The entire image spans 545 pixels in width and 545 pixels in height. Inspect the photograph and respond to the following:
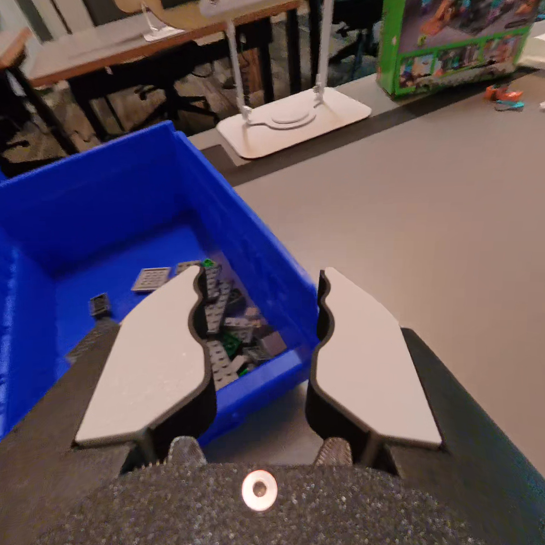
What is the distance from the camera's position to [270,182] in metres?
0.402

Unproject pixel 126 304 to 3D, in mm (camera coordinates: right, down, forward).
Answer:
(-151, 34, 292)

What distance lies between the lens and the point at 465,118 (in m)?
0.433

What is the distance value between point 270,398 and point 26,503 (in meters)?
0.151

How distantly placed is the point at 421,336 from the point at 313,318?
0.397ft

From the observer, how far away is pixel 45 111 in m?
1.503

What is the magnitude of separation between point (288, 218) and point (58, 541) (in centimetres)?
32.9

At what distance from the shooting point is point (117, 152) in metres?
0.314

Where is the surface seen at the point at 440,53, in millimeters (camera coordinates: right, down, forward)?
(252, -326, 466)

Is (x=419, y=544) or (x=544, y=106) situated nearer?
(x=419, y=544)

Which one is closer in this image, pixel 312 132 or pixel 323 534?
pixel 323 534

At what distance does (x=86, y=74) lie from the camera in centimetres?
131.9

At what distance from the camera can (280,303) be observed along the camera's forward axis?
203 millimetres

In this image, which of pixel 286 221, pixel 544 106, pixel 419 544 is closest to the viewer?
pixel 419 544

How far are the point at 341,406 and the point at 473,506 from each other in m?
0.027

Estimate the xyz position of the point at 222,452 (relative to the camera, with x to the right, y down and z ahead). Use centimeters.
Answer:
(-3.5, 12.7, 19.4)

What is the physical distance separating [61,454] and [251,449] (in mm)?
166

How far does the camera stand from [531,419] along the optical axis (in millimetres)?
184

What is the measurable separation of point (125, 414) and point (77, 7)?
5449 millimetres

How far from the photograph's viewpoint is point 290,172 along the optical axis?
16.15 inches

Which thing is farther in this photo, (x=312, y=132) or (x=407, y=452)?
(x=312, y=132)

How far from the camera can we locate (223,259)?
0.316m

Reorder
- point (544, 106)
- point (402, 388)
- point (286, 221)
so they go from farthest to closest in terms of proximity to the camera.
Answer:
point (544, 106)
point (286, 221)
point (402, 388)
